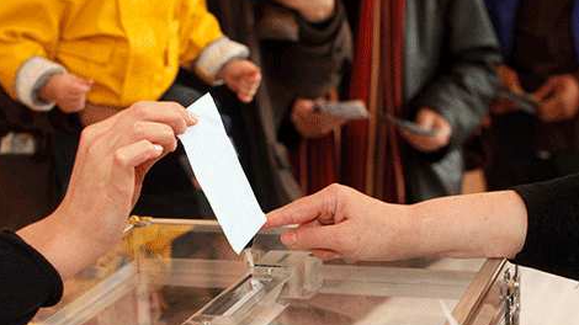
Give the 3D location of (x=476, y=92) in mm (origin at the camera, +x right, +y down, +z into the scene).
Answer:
(483, -180, 2251)

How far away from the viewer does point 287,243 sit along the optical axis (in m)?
1.03

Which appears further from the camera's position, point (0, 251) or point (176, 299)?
point (176, 299)

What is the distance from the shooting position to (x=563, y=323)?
6.39 feet

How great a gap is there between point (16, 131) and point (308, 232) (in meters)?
0.71

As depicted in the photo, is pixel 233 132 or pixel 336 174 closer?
pixel 233 132

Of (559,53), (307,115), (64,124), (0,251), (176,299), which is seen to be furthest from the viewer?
(559,53)

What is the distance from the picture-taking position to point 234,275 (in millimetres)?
1049

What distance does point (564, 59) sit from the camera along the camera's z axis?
8.43 ft

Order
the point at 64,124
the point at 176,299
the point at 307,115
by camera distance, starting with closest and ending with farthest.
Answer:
the point at 176,299 → the point at 64,124 → the point at 307,115

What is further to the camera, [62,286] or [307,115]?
[307,115]

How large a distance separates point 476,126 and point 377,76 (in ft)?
0.95

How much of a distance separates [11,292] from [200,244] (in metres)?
0.39

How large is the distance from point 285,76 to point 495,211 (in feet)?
2.36

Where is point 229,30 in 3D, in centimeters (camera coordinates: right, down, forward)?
(-11, -24, 158)

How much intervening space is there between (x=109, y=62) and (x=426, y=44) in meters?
1.12

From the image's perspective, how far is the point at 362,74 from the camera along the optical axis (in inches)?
87.5

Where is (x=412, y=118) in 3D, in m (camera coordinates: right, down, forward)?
(0.32, -0.11, 2.26)

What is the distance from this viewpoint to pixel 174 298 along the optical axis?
3.21 ft

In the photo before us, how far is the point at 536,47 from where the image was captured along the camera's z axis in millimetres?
2602

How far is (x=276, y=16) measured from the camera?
5.25 feet

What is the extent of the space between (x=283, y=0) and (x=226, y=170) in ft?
2.51

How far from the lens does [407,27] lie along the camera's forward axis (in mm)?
2217
